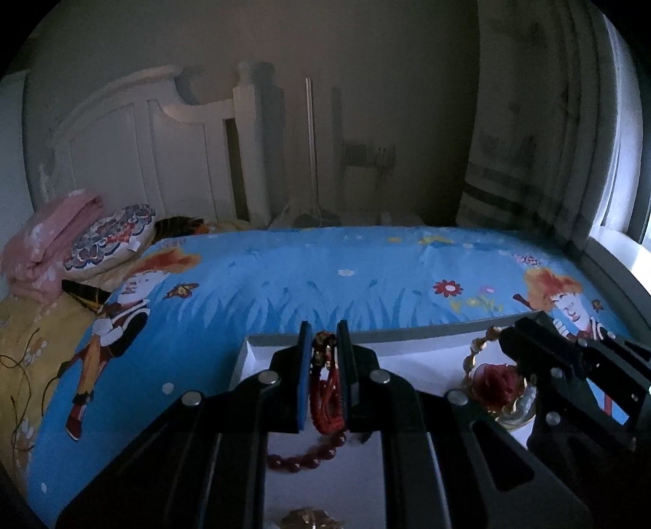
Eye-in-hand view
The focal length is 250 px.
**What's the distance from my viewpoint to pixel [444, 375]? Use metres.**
0.180 m

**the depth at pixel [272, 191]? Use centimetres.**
83.9 cm

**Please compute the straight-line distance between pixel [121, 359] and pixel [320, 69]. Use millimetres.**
877 mm

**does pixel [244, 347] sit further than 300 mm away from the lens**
no

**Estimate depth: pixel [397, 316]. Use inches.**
9.8 in

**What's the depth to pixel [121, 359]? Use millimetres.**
193 mm

